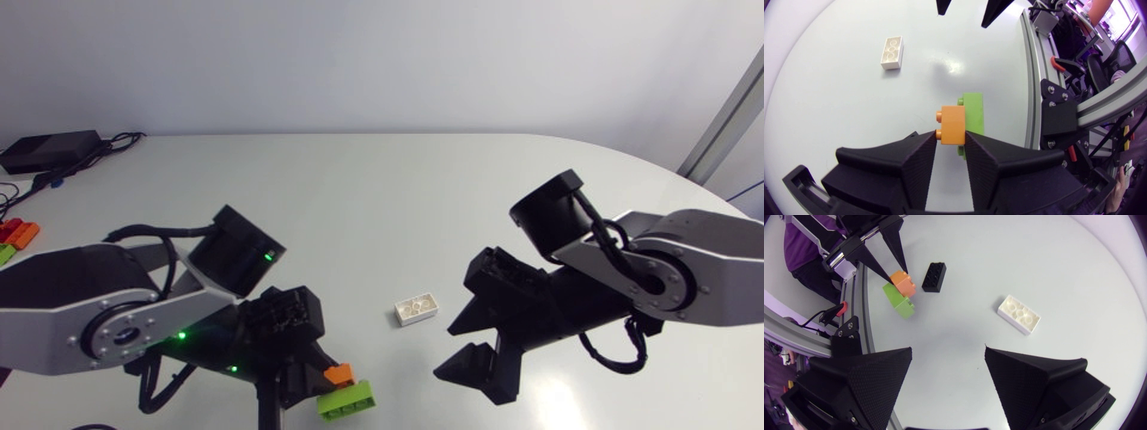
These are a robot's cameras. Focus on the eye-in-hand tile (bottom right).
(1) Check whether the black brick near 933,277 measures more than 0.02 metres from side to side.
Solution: Yes
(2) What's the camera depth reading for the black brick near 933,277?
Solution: 0.250 metres
